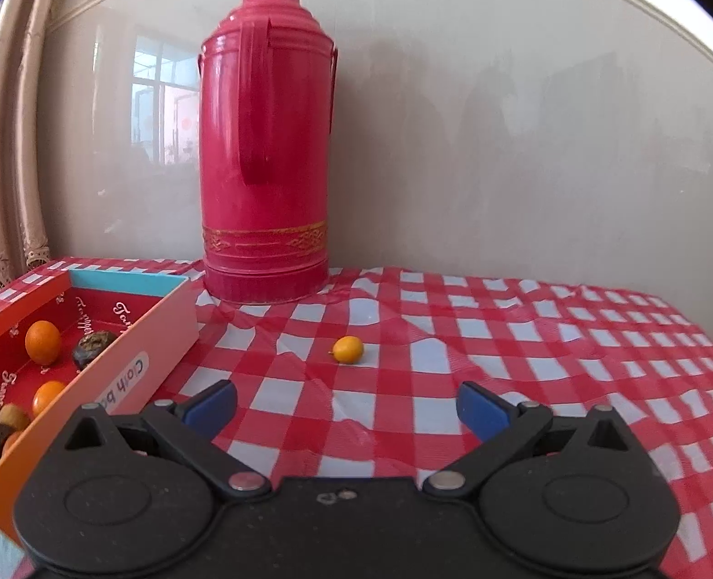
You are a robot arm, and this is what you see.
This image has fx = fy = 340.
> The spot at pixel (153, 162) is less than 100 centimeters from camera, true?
Yes.
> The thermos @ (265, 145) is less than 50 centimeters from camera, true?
Yes.
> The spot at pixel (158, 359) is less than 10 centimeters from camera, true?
No.
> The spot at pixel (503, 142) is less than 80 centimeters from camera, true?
Yes.
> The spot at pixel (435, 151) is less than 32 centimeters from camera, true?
No.
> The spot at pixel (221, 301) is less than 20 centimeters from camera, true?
No.
